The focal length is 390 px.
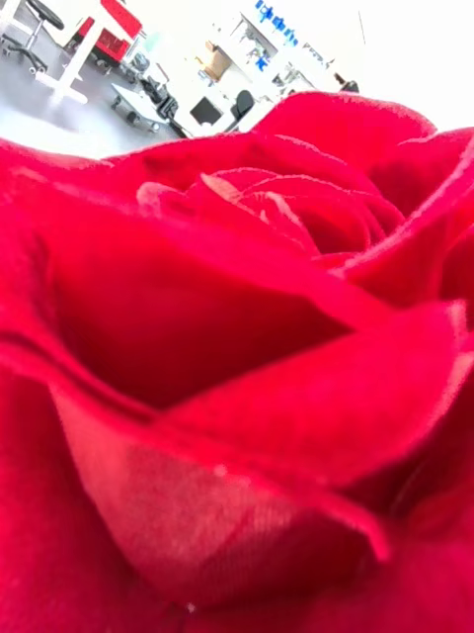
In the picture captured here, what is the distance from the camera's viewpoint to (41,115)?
118.55 inches

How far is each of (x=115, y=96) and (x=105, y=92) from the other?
17.3 cm

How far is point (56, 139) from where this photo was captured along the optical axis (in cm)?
291.5

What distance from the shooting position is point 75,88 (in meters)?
3.923

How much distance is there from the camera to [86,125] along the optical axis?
352.1cm

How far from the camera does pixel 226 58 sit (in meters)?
4.633

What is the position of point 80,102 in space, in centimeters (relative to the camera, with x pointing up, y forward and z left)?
(210.7, 376.7, 151.6)

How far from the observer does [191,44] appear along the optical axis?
4.696 meters

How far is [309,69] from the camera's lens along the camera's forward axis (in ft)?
14.239

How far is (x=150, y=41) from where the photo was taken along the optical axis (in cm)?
478.2

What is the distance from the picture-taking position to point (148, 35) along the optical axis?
15.676ft

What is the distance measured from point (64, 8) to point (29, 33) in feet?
2.105

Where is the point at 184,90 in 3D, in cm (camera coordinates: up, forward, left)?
(282.9, 480.4, 63.4)

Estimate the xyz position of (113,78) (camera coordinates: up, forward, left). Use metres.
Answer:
(3.036, 4.886, 1.552)
